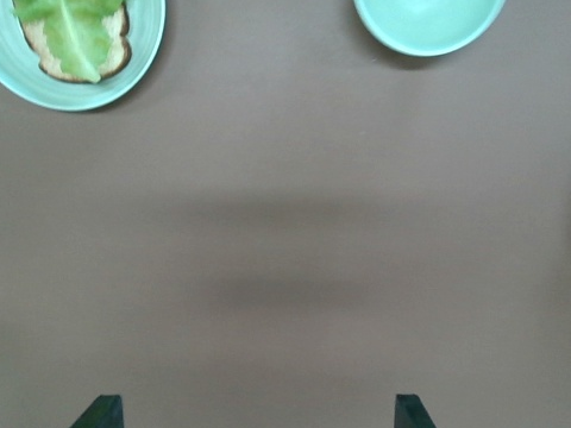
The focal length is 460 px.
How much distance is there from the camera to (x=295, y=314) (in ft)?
1.720

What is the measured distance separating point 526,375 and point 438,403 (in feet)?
0.354

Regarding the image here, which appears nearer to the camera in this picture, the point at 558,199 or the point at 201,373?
the point at 558,199

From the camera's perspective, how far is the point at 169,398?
1.812ft

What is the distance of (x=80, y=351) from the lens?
0.544m

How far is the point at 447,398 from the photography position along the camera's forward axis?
1.770 ft

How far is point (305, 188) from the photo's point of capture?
49.5 centimetres

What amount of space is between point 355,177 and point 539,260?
0.226 metres

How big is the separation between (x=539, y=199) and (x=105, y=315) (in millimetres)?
502

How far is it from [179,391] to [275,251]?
0.701ft

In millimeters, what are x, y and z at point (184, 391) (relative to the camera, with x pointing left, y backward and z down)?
(122, -550, 215)

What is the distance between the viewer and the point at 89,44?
44.2 centimetres

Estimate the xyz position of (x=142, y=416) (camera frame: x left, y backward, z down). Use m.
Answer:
(0.177, -0.559, 0.251)

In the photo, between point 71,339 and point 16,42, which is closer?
point 16,42

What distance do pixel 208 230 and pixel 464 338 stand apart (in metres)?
0.317

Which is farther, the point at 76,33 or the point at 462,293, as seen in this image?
the point at 462,293

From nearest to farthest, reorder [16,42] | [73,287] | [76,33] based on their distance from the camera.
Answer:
1. [76,33]
2. [16,42]
3. [73,287]

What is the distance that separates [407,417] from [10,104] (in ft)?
1.692

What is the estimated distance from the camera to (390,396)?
541mm

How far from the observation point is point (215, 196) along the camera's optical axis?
500mm

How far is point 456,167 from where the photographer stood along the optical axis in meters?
0.486

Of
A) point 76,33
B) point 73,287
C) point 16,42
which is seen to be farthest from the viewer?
point 73,287

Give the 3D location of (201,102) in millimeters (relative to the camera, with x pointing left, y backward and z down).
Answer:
(87, -482, -115)
